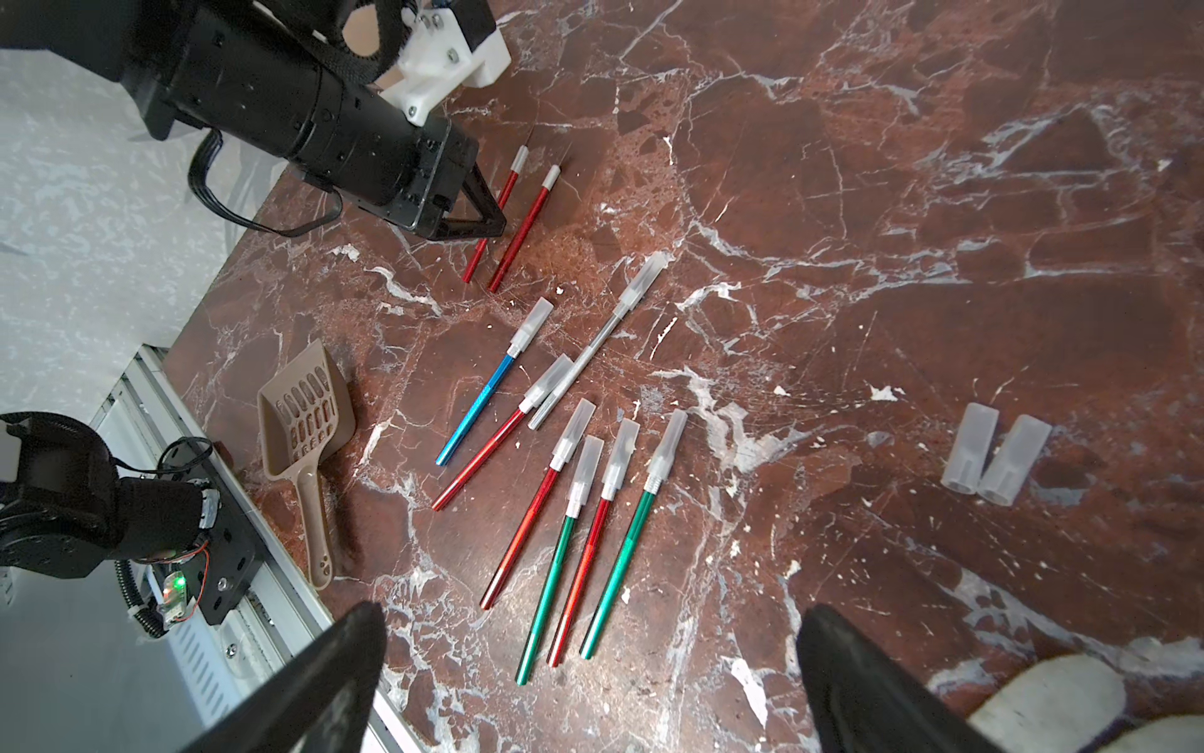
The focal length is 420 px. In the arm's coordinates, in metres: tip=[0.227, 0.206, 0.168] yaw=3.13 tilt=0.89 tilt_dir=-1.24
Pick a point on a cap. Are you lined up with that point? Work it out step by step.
Cap: at (624, 443)
Spot straight below the gripper: (701, 578)
Gap right in the image ≈ -0.040 m
Gap up in the image ≈ 0.072 m
Image right, in the arm's axes = (cos(yaw), sin(yaw)) = (cos(3.13), sin(3.13)) = (-1.000, 0.012)
Image up, in the arm's axes = (-sin(yaw), cos(yaw)) = (-0.012, -1.000)
Move = gap right × image right + gap up × image up = -0.040 × (-1.000, 0.012) + 0.072 × (-0.012, -1.000) = (0.039, -0.072) m
Target = tip + move = (0.227, 0.206) + (0.039, -0.072) = (0.266, 0.134) m
Distance to move = √(0.039² + (-0.072)²) = 0.082 m
Lined up (within 0.02 m)? 0.082 ≥ 0.02, so no
